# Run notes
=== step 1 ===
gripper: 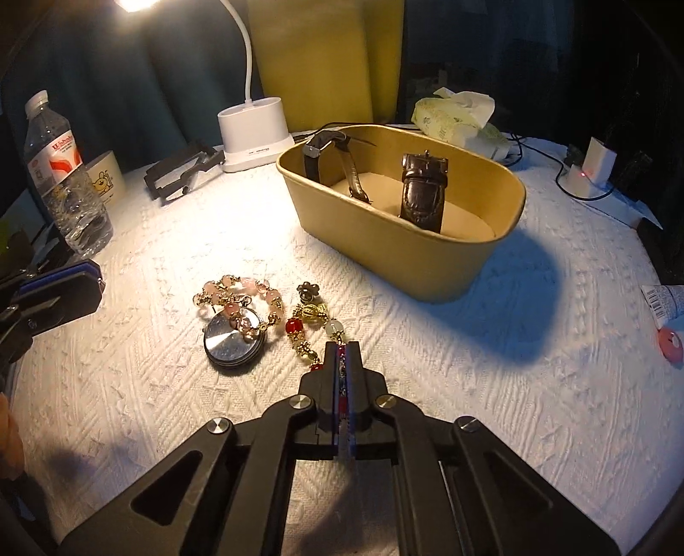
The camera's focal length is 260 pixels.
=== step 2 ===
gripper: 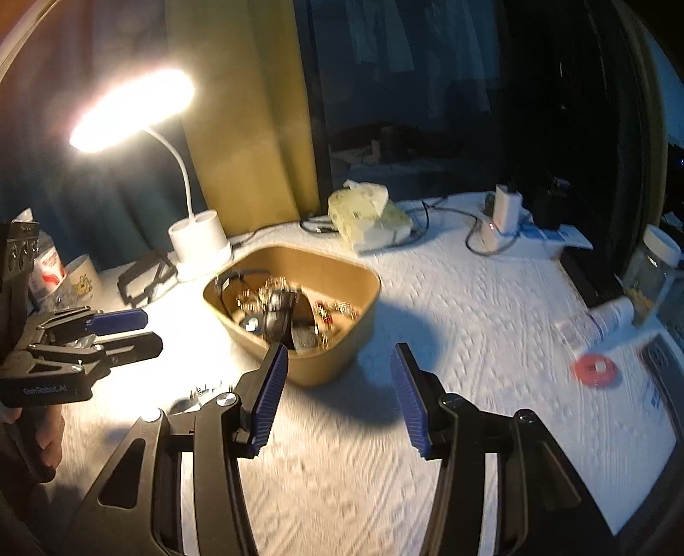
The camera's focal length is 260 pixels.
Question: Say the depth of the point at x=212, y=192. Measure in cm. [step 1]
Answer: 26.2 centimeters.

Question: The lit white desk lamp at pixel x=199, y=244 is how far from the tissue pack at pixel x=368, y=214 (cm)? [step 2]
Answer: 26.9 centimeters.

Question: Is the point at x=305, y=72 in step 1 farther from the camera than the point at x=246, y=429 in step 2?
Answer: Yep.

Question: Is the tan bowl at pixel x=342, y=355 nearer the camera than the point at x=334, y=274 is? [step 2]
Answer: Yep.

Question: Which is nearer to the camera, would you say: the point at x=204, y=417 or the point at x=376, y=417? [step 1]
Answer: The point at x=376, y=417.

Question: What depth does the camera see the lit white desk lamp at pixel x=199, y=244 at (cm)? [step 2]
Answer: 37.8 centimeters.

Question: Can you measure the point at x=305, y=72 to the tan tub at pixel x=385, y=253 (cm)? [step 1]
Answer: 33.2 centimeters.

